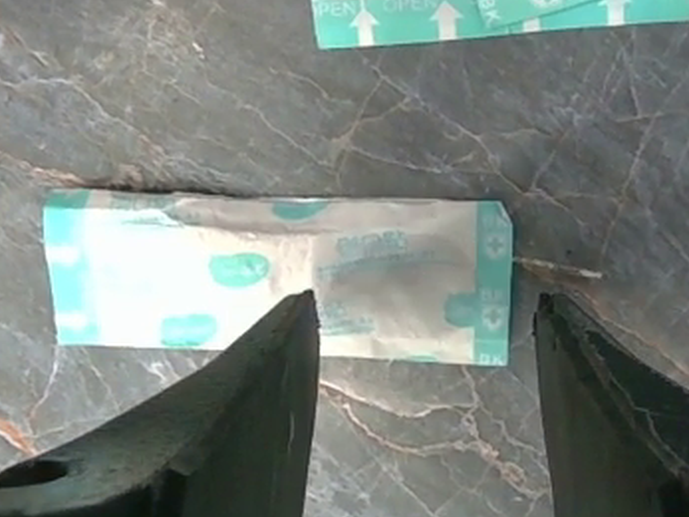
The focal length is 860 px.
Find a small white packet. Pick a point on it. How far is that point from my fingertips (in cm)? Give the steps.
Where the fingertips would meet: pixel (425, 310), depth ≈ 15.0 cm
Small white packet: pixel (173, 265), depth ≈ 15.9 cm
Ahead = object depth - fingertip depth = 15.9 - 15.0 = 0.9 cm
Right of the fingertips ≈ -4.7 cm
Down from the fingertips ≈ -0.7 cm
Straight-line distance = √(ahead² + right² + down²) = √(0.9² + (-4.7)² + (-0.7)²) = 4.8 cm
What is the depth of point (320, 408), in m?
0.172
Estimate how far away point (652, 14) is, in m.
0.140
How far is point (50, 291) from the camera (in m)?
0.172
